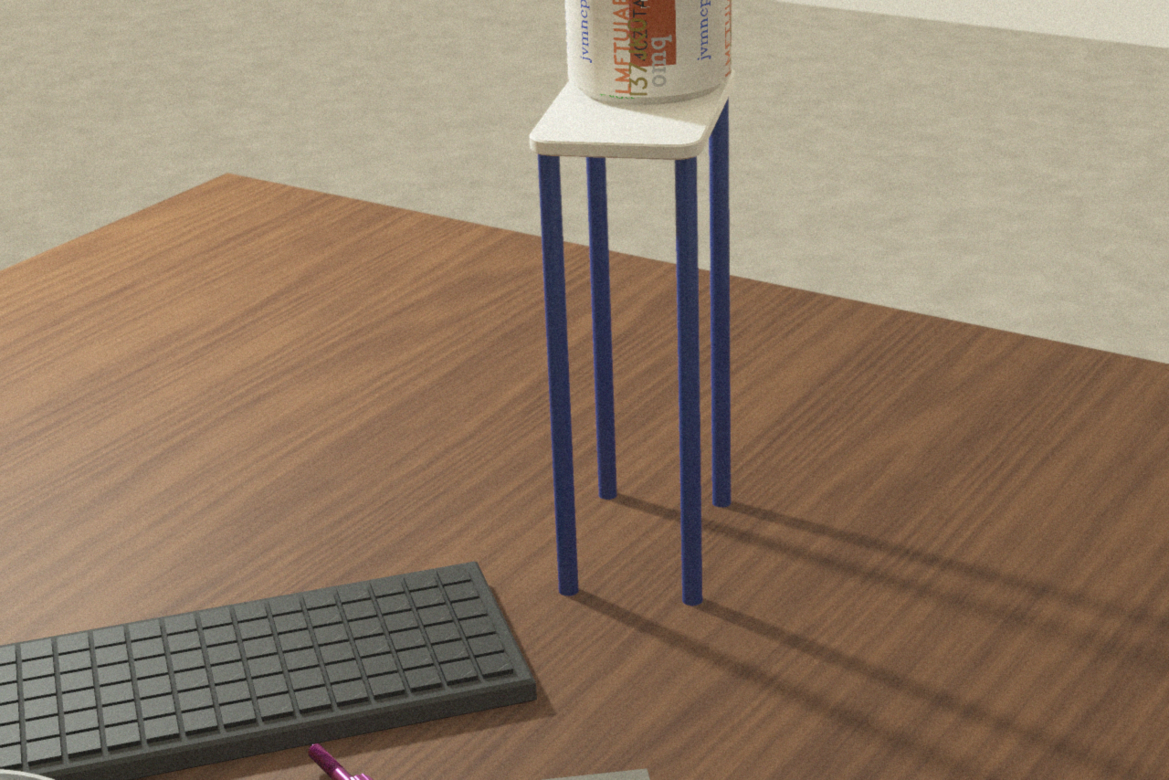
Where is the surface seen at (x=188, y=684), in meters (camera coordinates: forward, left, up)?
(1.013, 0.204, -0.152)

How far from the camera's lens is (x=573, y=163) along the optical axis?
170.56 inches

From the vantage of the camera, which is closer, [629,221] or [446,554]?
[446,554]

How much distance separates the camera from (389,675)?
101.4cm

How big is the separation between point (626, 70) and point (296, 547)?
356mm

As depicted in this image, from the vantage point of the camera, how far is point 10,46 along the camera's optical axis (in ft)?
17.711

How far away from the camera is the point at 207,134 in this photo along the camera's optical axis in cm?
461.3

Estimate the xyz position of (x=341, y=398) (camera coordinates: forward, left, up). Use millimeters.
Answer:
(1357, 168, -6)

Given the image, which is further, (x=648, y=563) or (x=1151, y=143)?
(x=1151, y=143)

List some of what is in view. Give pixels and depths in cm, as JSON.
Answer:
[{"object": "bolt", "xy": [331, 764], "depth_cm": 95.3}]

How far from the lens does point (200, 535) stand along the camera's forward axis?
1.189m

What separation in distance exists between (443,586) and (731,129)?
350.8cm

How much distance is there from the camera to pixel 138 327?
4.865 feet

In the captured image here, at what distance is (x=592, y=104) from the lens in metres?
1.040

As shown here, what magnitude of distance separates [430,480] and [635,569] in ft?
0.565

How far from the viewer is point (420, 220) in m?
1.670

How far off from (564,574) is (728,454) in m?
0.141

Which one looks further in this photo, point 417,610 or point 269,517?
point 269,517
